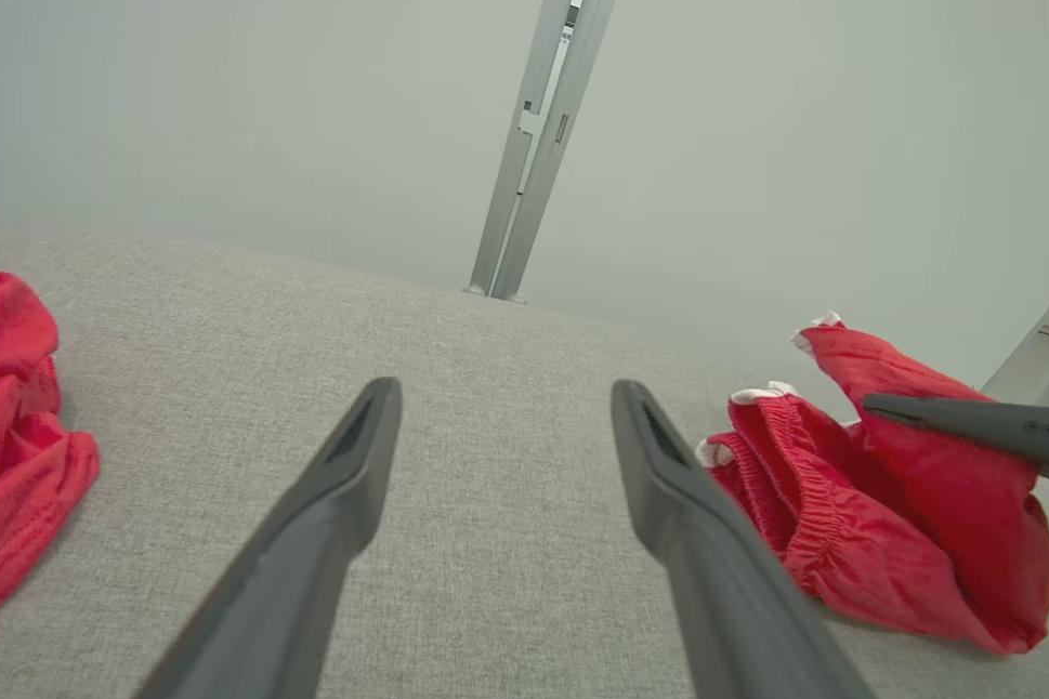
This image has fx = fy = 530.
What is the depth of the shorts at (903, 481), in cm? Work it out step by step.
True size ≈ 13.0 cm
Endpoints: (834, 610), (958, 382)
Size in the image = √((958 - 834)² + (610 - 382)²) = 260 px
Depth = focal length · true size / size in the image = 530 · 13.0 / 260 = 26.5 cm
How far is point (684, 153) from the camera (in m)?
0.719
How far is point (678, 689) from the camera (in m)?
0.208
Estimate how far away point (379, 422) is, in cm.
9.1
